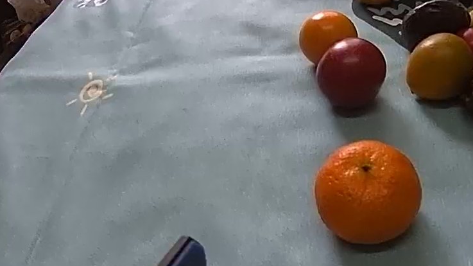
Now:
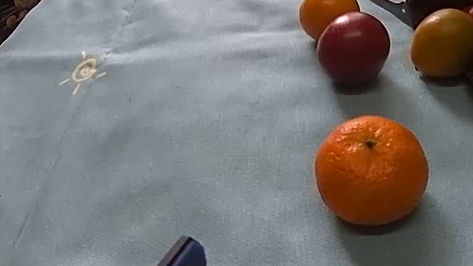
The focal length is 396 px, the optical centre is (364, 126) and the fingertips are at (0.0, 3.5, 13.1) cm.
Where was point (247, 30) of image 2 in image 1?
[250, 53]
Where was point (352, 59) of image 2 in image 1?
[350, 84]
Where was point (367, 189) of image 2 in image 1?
[364, 211]
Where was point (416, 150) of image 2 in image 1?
[410, 173]
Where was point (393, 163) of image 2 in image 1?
[388, 185]
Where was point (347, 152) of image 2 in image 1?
[345, 176]
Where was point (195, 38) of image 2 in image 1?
[199, 61]
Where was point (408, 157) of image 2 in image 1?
[402, 180]
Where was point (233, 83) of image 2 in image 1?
[237, 106]
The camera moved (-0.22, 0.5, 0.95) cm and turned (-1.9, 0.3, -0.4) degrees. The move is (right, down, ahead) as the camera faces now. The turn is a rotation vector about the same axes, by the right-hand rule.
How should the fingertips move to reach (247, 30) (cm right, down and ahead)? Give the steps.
Same point in image 1: (250, 53)
Lens distortion: small
Without the rotation = (250, 53) rotated by (1.9, -0.3, 0.4) degrees = (248, 38)
Parallax in y = 38 - 30 = 8 px, too small to triangulate
Depth by eye ≈ 26.5 cm
Right of the camera ≈ -8.2 cm
Down from the camera ≈ -6.8 cm
From the fingertips = (right, down, depth) - fingertips = (-8.2, -6.8, 26.5) - (0.0, 3.5, 13.1) = (-8.2, -10.3, 13.4) cm
If I closed now, would that point be between the fingertips? no
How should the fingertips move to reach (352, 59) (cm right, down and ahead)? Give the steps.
Same point in image 1: (350, 84)
Lens distortion: small
Without the rotation = (350, 84) rotated by (1.9, -0.3, 0.4) degrees = (348, 71)
Parallax in y = 71 - 59 = 12 px
Pixels from centre = 71 - 126 = -55 px
Depth = (focal length × move down - pixels from centre × move ahead) / parallax = (396 × 0.5 - (-55) × 0.95) / 12 = (198 - (-52.25)) / 12 = 250.25 / 12 = 20.9 cm
Right of the camera = (x - centre x) × depth / focal length = (352 - 364) × 20.9 / 396 = -0.6 cm
Down from the camera = (y - centre y) × depth / focal length = (59 - 126) × 20.9 / 396 = -3.5 cm
From the fingertips = (right, down, depth) - fingertips = (-0.6, -3.5, 20.9) - (0.0, 3.5, 13.1) = (-0.6, -7.0, 7.8) cm
If I closed now, would that point be between the fingertips? no
